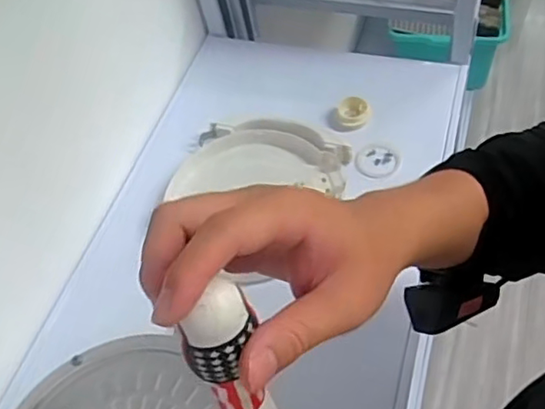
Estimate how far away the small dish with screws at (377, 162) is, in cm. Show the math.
Edge pixels: (354, 162), (400, 162)
Actual size ≈ 5.8 cm
Size in the image = 400 - 354 = 46 px
Focal length ≈ 610 px
Depth = focal length * actual size / size in the image = 610 * 5.8 / 46 = 76.9 cm
